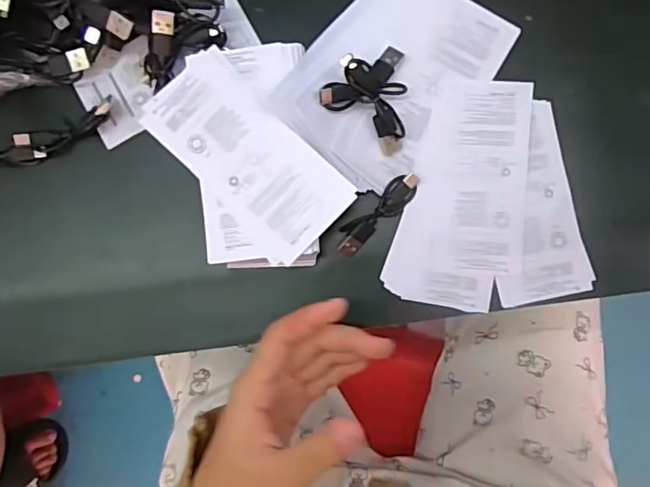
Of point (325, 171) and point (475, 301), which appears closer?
point (325, 171)

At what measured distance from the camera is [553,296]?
0.34 meters

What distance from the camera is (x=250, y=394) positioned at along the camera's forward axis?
0.29m

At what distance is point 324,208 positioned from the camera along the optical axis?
0.989ft

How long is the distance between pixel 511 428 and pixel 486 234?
22.6cm

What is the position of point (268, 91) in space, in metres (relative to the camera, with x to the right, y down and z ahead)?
(-0.031, -0.084, 0.299)

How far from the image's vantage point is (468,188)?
34.1 centimetres

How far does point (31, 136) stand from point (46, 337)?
0.14m

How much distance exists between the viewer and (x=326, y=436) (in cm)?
26.5

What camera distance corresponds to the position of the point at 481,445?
0.49 m

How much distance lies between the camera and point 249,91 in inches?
11.92

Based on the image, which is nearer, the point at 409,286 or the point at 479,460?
the point at 409,286

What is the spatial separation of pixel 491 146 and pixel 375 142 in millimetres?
74

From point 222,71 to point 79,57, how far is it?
0.330 feet

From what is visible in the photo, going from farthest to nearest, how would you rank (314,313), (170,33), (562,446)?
(562,446) → (170,33) → (314,313)

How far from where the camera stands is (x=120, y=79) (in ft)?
1.16

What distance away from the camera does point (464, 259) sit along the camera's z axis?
0.34m

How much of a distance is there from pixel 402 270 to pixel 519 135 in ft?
0.36

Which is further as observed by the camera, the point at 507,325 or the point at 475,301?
the point at 507,325

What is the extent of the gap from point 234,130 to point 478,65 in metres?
0.16

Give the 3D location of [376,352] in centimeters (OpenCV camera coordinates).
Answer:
(3.0, 6.3, 31.5)

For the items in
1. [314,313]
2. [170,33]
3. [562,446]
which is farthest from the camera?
[562,446]

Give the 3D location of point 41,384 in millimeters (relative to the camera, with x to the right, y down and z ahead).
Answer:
(-529, 264, 1014)
